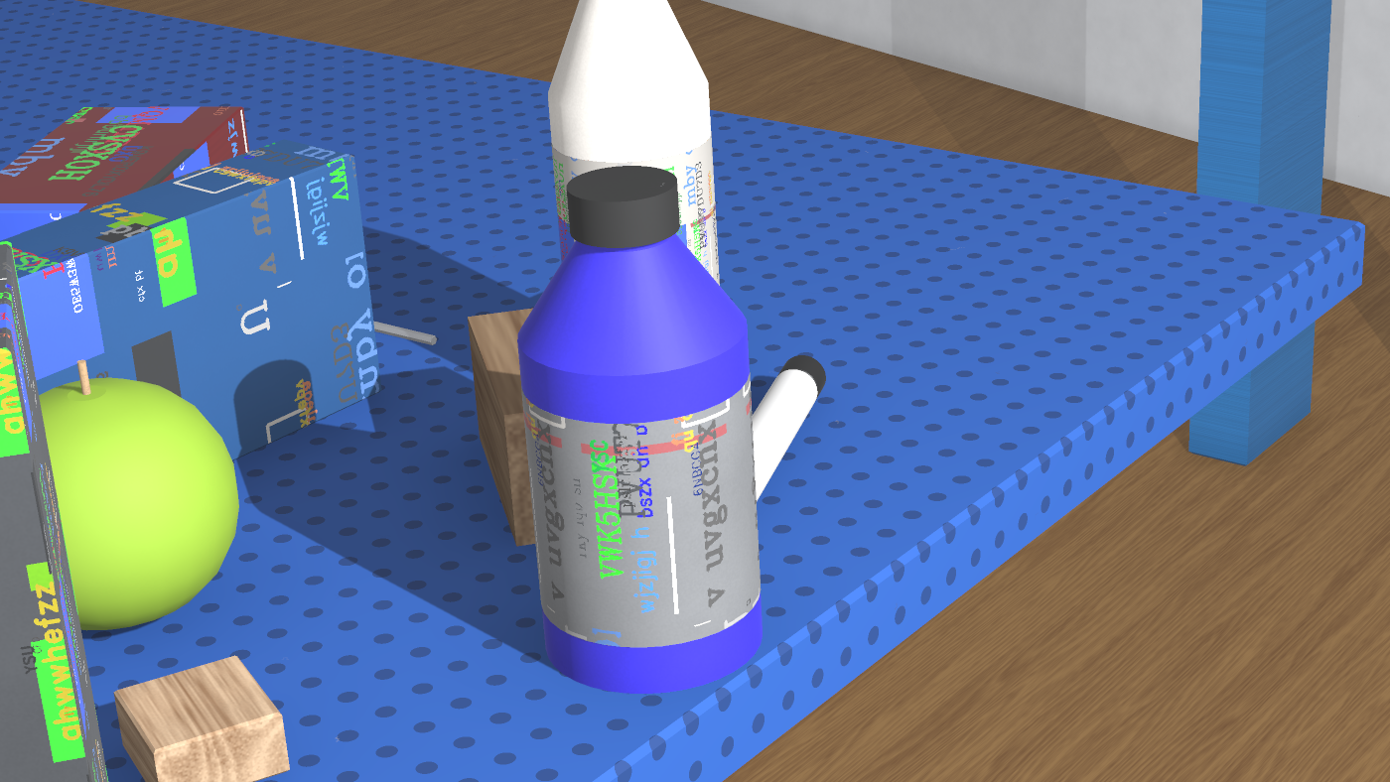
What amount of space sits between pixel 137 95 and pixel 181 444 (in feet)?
1.967

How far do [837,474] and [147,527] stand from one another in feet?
0.758

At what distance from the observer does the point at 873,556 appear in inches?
29.28

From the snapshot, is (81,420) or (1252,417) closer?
(81,420)

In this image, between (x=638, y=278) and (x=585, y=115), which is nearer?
(x=638, y=278)

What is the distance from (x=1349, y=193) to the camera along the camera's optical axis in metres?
3.459

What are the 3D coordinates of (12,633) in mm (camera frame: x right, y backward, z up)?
(-136, -480, -48)

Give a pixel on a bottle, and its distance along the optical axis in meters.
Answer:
(640, 449), 0.645 meters

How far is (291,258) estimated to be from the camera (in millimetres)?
834

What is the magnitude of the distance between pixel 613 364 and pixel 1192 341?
1.052 feet

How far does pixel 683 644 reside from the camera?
26.42 inches

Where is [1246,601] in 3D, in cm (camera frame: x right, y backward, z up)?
(54.8, -238.8, -21.0)

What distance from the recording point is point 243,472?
825 mm

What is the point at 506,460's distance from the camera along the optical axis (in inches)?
29.76

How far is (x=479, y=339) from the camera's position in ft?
2.632

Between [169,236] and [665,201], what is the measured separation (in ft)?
0.730

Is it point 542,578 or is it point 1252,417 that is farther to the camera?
point 1252,417

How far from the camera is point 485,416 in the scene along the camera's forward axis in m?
0.809
